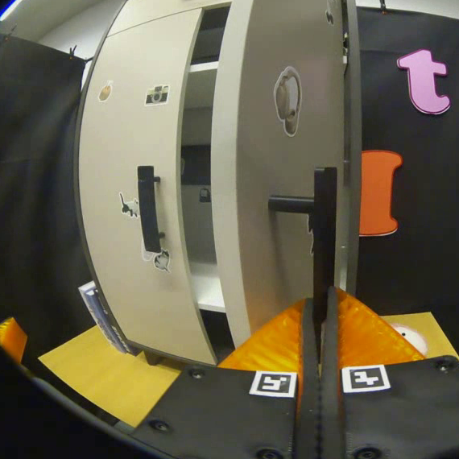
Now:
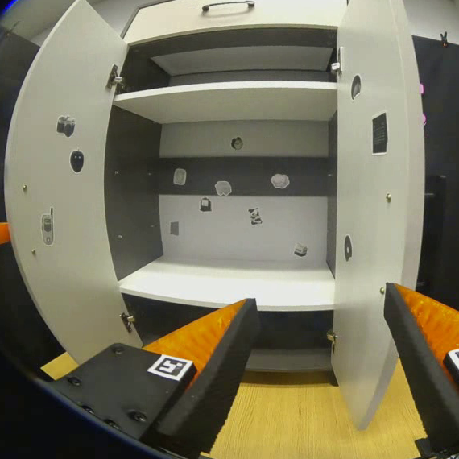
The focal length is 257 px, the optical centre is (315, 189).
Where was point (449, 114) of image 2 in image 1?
out of view
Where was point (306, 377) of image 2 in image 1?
hidden
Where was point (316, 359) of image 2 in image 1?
hidden
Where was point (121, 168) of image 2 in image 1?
hidden
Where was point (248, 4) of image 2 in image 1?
out of view
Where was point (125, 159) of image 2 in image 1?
hidden
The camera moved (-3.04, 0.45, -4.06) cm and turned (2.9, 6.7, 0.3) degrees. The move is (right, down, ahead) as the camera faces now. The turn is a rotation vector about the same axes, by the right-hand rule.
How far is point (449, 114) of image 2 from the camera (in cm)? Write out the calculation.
Match in image 1: out of view, so can't triangulate
Depth by eye ≈ 47.5 cm
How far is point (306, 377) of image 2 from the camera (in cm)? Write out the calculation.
Match in image 1: hidden, so can't triangulate
Depth by eye ≈ 28.5 cm
